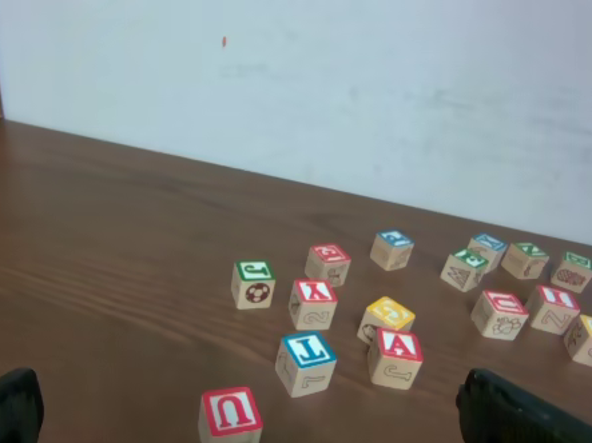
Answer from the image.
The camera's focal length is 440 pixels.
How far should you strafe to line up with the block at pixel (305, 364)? Maybe 3.9 centimeters to the right.
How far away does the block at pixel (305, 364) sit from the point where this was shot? It's roughly 28.9 centimeters from the lens.
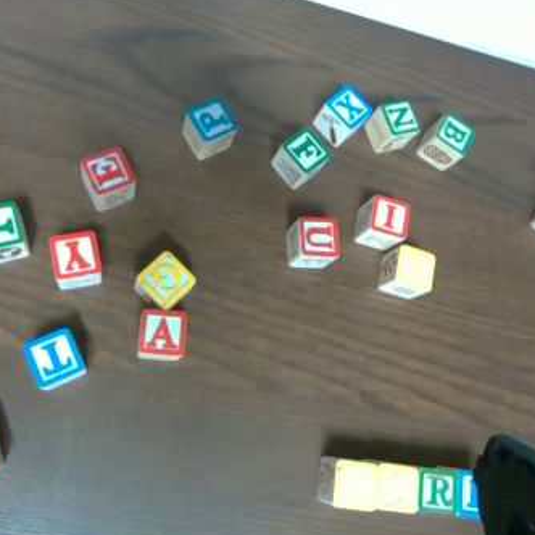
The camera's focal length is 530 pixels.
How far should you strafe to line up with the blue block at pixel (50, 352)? Maybe 10.7 centimeters to the left.
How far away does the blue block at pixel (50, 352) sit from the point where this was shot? It's roughly 33.0 centimeters from the lens.
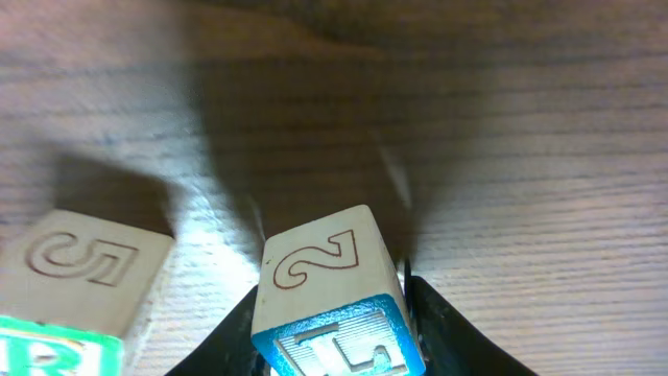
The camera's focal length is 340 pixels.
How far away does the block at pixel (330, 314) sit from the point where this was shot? It's roughly 6.9 centimeters from the lens.
